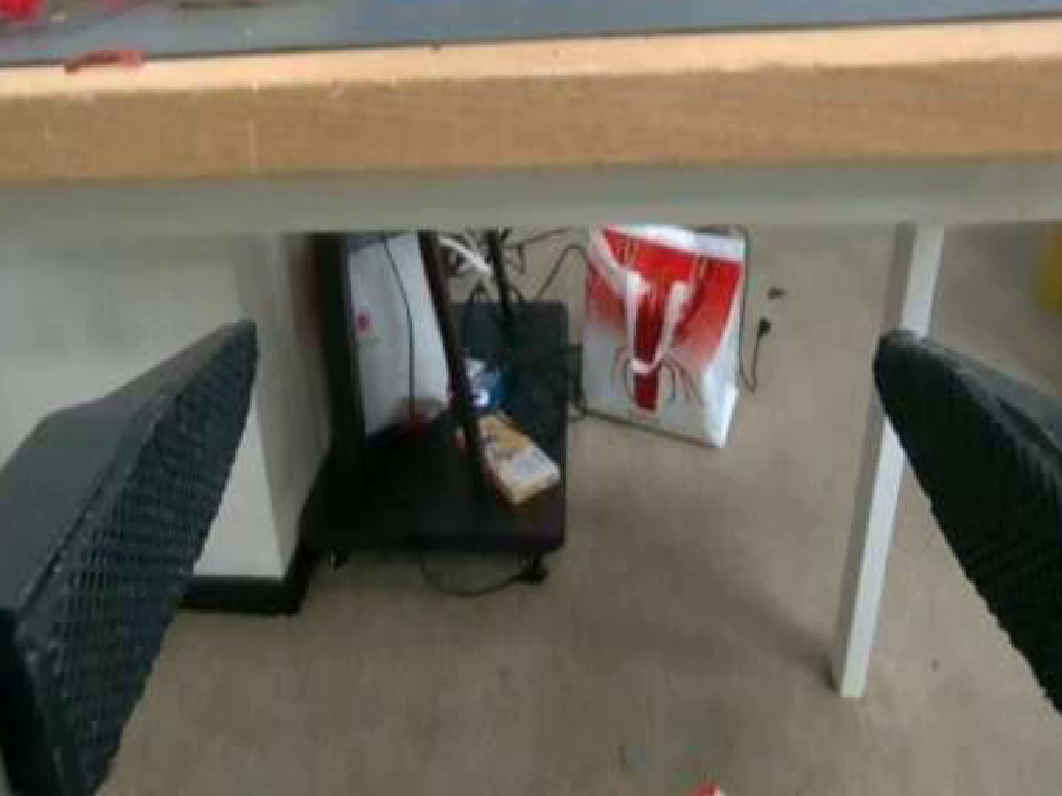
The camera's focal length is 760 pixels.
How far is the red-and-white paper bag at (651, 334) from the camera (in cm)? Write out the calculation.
True span ≈ 28.5 cm
Edges: (583, 331), (741, 338)
Apparent span = √((741 − 583)² + (338 − 331)²) = 158 px
Depth = focal length × true span ÷ apparent span = 760 × 28.5 ÷ 158 = 137.1 cm
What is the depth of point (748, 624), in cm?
105.9
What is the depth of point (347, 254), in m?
1.091
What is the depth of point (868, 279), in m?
1.919
